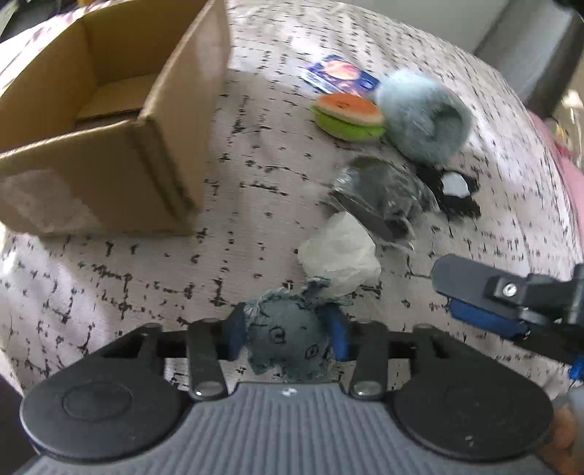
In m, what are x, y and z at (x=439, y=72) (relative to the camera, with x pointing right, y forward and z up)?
(0.231, 0.305, 0.262)

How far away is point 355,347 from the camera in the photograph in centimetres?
8.9

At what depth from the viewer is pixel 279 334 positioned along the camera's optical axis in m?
0.13

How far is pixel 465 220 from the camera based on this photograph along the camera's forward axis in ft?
0.68

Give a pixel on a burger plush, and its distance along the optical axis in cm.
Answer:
(347, 115), 18.6 cm

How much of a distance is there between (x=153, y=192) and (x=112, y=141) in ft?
0.11

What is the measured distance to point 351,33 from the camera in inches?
12.00

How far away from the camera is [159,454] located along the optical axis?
1.40 inches

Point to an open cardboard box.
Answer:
(109,121)

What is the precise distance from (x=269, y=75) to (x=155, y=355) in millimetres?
268

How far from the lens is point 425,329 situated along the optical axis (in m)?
0.09

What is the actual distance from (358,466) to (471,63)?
599 mm

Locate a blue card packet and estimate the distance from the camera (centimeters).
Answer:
[337,74], 22.8 centimeters

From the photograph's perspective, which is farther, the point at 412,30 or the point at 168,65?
the point at 412,30

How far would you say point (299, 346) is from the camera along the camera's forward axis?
12.9cm

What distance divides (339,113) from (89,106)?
0.786ft

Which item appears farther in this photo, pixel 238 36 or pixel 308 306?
pixel 238 36

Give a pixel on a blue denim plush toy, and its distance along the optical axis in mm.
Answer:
[288,337], 129 mm

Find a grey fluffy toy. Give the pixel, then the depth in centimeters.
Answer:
(423, 117), 18.0 centimeters

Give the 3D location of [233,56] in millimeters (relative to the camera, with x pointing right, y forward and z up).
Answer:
(-61, 244, 209)

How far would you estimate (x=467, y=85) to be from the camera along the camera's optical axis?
305mm

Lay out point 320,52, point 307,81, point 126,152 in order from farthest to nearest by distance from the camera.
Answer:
1. point 320,52
2. point 307,81
3. point 126,152
